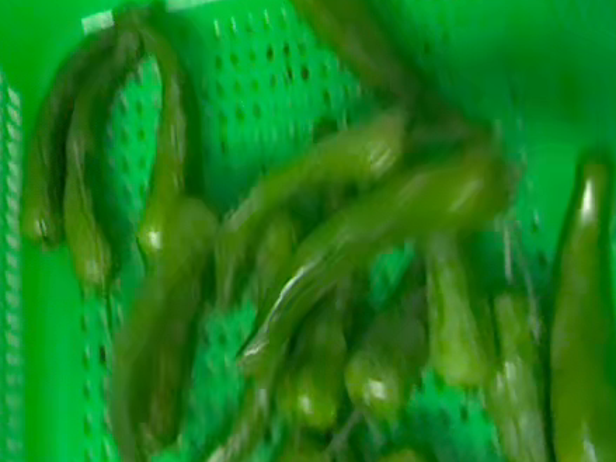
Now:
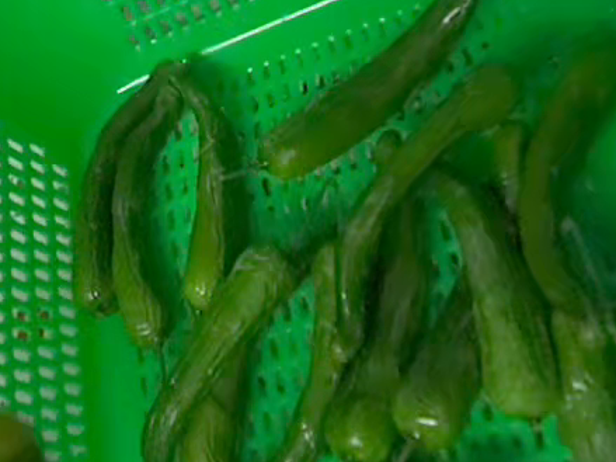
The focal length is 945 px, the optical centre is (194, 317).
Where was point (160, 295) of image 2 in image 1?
[110, 237]
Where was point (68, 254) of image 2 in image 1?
[16, 183]
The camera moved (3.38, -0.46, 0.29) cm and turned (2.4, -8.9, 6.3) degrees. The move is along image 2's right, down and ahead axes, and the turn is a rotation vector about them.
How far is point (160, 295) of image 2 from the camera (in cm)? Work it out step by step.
Match in image 1: (110, 237)
Lens distortion: small
Corrected for the turn = (110, 237) rotated by (-2.4, 8.9, -6.3) degrees = (251, 278)
Disparity in x = 251 - 160 = 91 px
Pixels from centre = 251 - 194 = 57 px
Depth = (focal length * move right - pixels from centre * move ahead) / disparity = (945 * 3.38 - 57 * 0.29) / 91 = (3194.1 - 16.53) / 91 = 3177.57 / 91 = 34.9 cm
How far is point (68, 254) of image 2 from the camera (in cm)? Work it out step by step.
Match in image 1: (16, 183)
Lens distortion: small, but non-square pixels can throw off triangulation
Depth by eye ~ 36.9 cm
